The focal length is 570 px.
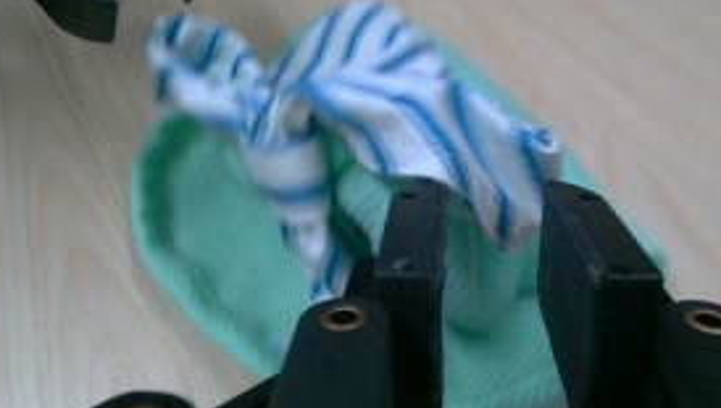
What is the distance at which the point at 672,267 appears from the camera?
0.18 metres

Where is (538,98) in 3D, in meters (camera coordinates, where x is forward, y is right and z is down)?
(0.233, 0.075, -0.044)

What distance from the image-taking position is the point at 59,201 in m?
0.22

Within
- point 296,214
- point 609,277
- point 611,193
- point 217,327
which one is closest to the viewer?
point 609,277

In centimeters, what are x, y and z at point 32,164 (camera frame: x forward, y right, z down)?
(23.7, -12.5, -1.6)

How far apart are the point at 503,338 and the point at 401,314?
0.10 meters

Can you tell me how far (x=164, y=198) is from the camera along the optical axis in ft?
0.71

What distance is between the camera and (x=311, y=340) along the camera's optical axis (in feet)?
0.21

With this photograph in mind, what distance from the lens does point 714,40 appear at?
247 mm

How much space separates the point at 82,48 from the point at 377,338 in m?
0.27

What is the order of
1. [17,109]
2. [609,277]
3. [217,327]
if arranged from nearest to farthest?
1. [609,277]
2. [217,327]
3. [17,109]

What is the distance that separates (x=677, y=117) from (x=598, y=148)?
0.134ft

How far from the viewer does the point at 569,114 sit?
22.6cm

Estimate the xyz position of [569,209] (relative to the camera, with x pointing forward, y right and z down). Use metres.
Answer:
(0.084, 0.032, 0.001)

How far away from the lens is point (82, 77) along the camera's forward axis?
0.27 m

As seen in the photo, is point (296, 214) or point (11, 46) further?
point (11, 46)

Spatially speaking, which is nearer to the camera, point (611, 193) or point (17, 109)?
point (611, 193)

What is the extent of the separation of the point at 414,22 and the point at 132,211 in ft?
0.50

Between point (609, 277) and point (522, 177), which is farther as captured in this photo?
point (522, 177)

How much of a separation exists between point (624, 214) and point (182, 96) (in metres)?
0.15

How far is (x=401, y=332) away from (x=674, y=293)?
14.0cm

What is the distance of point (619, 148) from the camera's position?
0.695 ft

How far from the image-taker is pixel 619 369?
68mm
